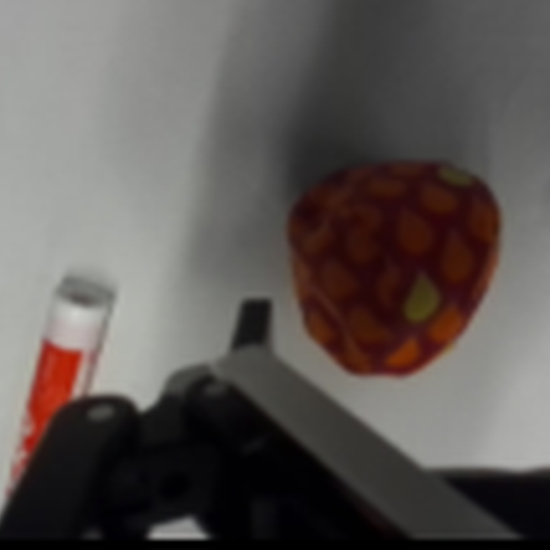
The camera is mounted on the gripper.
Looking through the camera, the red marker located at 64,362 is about 21 centimeters away.
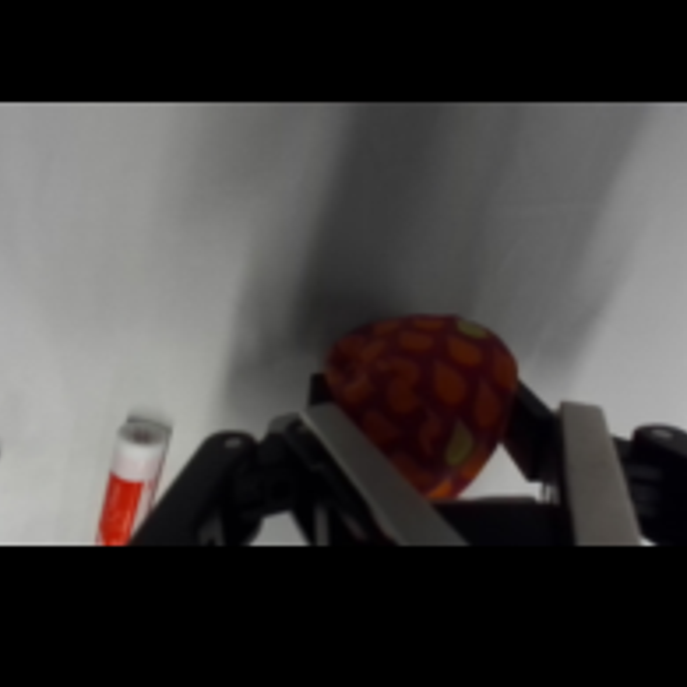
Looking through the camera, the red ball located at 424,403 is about 12 centimeters away.
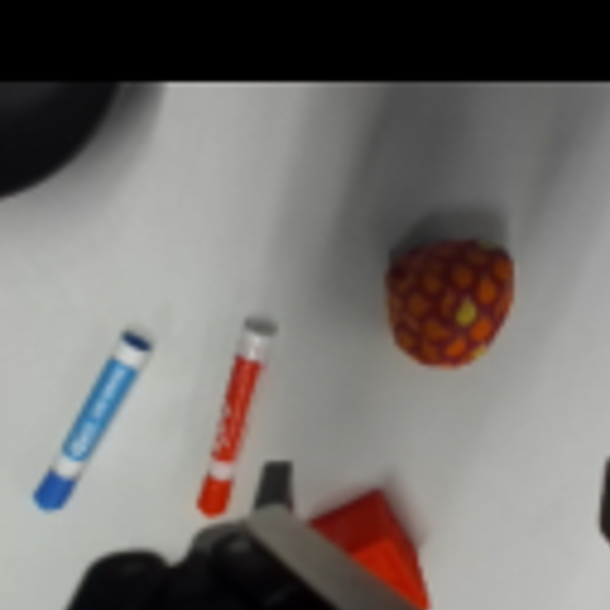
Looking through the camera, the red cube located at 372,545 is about 31 centimeters away.
